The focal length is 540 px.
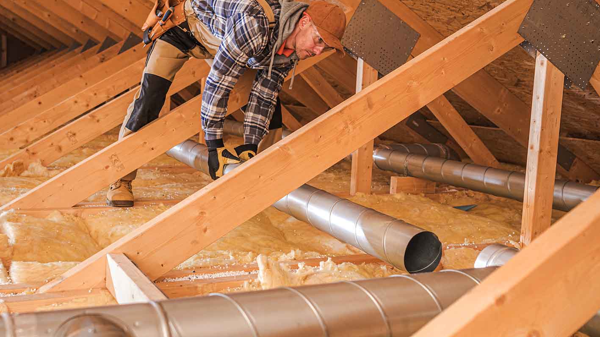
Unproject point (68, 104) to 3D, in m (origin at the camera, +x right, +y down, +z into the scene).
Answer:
(-1.83, -0.51, 4.24)

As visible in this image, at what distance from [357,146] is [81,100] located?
3.05 m

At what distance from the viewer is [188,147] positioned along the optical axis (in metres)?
3.83

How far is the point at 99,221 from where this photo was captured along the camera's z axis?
2.54 m

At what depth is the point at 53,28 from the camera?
8.59 metres

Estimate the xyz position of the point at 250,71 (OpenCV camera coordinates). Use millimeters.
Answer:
(-274, -533, 2945)

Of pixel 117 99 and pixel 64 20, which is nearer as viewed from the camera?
pixel 117 99

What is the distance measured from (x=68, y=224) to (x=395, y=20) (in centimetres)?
187

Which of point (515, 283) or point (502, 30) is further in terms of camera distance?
point (502, 30)

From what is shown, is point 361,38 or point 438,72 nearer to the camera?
point 438,72

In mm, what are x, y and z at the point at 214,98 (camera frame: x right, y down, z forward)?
(-372, -305, 2347)

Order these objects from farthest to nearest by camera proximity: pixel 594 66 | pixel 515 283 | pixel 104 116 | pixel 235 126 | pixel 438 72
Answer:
1. pixel 235 126
2. pixel 104 116
3. pixel 594 66
4. pixel 438 72
5. pixel 515 283

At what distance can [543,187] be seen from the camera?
2.33 meters

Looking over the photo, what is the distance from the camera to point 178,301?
3.46 feet

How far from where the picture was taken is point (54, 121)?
167 inches

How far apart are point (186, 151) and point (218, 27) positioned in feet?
5.20

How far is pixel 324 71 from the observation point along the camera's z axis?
4.72m

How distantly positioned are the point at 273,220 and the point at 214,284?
131cm

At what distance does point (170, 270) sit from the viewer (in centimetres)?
172

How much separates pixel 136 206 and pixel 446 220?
171 centimetres

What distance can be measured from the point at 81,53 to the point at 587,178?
20.1 ft

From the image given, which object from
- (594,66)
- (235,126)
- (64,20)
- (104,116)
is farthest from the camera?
(64,20)

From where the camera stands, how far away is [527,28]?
210 centimetres
